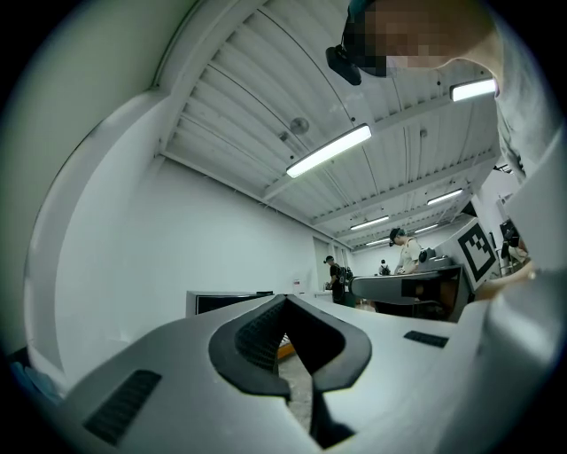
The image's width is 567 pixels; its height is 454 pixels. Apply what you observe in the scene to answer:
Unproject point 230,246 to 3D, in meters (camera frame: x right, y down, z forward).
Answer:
(-0.837, 0.317, 2.039)

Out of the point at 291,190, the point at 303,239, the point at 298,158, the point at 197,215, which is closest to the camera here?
the point at 197,215

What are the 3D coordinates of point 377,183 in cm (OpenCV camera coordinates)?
(211.4, -98.6, 253.1)

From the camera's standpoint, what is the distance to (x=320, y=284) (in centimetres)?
371.3

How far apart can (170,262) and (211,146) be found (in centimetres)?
173.2

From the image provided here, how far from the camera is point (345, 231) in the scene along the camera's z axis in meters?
4.838

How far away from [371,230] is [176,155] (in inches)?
238.87

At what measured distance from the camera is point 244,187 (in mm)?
2378

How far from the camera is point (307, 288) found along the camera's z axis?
10.435 feet

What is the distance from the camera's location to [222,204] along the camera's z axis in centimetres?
214.8

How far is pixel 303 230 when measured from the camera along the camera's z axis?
3.833 meters

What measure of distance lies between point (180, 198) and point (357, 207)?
3744 mm

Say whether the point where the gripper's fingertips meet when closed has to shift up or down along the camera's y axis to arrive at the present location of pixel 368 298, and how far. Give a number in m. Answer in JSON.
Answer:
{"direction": "down", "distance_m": 0.032}

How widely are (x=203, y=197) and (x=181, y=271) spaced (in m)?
1.159

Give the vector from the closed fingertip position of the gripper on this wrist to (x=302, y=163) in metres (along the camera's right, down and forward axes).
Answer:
(0.252, -0.904, 1.559)

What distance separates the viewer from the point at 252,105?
124.5 centimetres

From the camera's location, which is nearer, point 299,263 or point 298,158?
point 298,158

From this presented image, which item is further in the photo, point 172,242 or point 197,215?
point 197,215

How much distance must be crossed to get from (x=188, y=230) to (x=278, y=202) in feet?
6.406

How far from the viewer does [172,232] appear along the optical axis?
1.439 m

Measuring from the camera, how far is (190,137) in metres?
1.495

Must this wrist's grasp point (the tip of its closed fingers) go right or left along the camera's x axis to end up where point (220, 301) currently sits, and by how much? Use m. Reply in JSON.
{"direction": "left", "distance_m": 0.275}

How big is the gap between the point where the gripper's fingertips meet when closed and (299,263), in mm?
3284

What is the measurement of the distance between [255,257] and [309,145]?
2.062 m

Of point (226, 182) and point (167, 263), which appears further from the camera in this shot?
point (226, 182)

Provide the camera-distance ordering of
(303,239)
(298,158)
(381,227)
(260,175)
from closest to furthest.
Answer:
1. (298,158)
2. (260,175)
3. (303,239)
4. (381,227)

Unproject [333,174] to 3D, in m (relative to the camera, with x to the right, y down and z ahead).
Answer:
(0.964, -1.014, 2.360)
